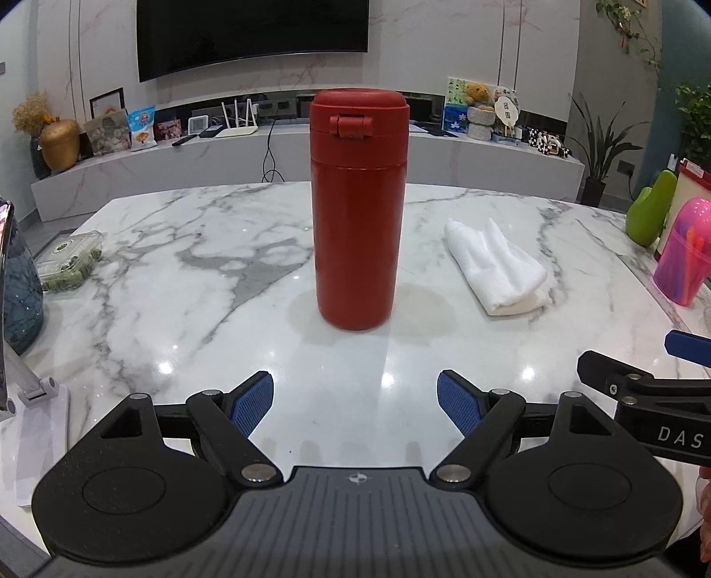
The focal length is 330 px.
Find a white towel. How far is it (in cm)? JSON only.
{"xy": [505, 278], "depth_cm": 28.7}
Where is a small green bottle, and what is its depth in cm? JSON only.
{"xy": [638, 221], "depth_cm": 42.0}
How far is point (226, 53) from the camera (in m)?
1.200
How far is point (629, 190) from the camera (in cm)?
170.3
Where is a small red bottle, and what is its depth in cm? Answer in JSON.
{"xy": [359, 127], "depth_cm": 16.4}
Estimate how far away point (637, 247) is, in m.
0.428
